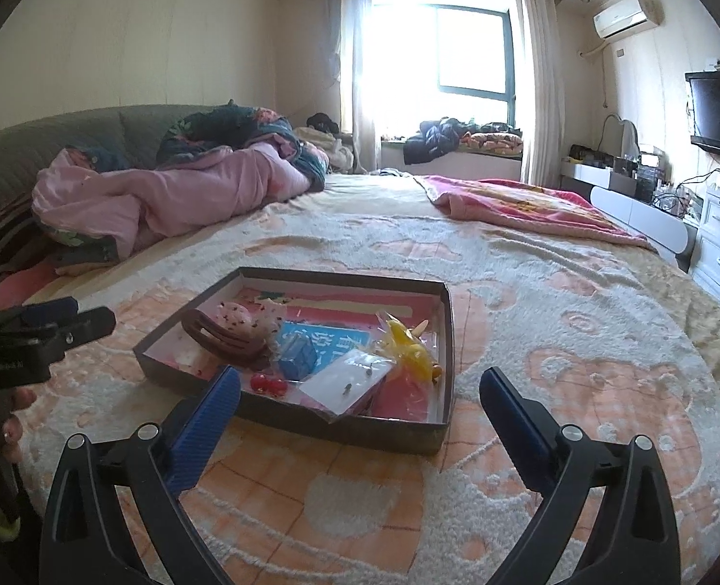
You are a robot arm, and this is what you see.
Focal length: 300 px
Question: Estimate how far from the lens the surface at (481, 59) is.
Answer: approx. 237.9 centimeters

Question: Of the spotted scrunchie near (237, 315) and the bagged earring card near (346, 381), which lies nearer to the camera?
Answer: the bagged earring card

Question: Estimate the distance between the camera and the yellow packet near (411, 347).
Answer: approx. 24.5 centimeters

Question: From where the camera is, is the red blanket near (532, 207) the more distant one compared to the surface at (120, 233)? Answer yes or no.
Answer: yes

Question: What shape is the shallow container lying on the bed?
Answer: Rectangular

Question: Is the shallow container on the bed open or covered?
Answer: Open

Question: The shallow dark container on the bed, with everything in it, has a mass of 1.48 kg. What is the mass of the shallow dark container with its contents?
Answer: 1.48 kg

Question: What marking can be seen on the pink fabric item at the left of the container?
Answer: It is scattered with small dark spots.

